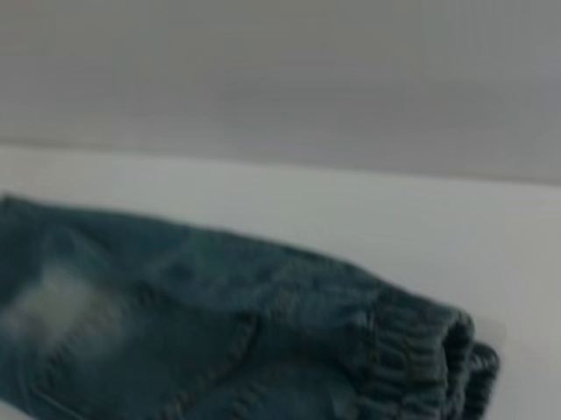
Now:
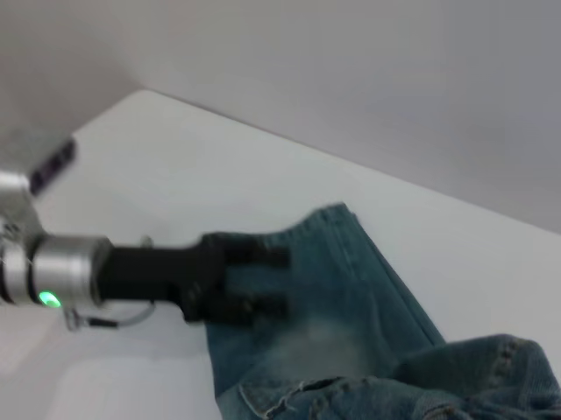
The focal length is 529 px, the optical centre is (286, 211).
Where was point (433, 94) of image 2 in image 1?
[150, 33]
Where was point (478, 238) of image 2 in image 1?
[268, 190]
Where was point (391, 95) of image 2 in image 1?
[116, 49]
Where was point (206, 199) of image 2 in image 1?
out of view
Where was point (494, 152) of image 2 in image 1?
[243, 86]
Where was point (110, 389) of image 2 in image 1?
out of view
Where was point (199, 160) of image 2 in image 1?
out of view
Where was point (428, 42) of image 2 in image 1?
out of view
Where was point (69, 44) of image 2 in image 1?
out of view
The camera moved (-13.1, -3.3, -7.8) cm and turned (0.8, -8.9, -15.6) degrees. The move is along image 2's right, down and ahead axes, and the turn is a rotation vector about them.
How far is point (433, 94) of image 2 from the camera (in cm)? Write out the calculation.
In image 1: (150, 33)
Lens distortion: small
With the camera's turn undone = (150, 33) rotated by (-0.8, 8.9, 15.6) degrees = (284, 26)
Shift in x = 284 - 433 = -149 px
Pixels from centre = 284 - 286 = -2 px
Depth = (focal length * move right - pixels from centre * move ahead) / shift = (529 * (-13.1) - (-2) * (-7.8)) / (-149) = (-6929.9 - 15.6) / (-149) = -6945.5 / (-149) = 46.6 cm
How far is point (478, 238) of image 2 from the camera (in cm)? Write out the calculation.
In image 1: (268, 190)
Lens distortion: small
With the camera's turn undone = (268, 190) rotated by (-0.8, 8.9, 15.6) degrees = (355, 204)
Shift in x = 355 - 478 = -123 px
Pixels from centre = 355 - 286 = 69 px
Depth = (focal length * move right - pixels from centre * move ahead) / shift = (529 * (-13.1) - 69 * (-7.8)) / (-123) = (-6929.9 - (-538.2)) / (-123) = -6391.7 / (-123) = 52.0 cm
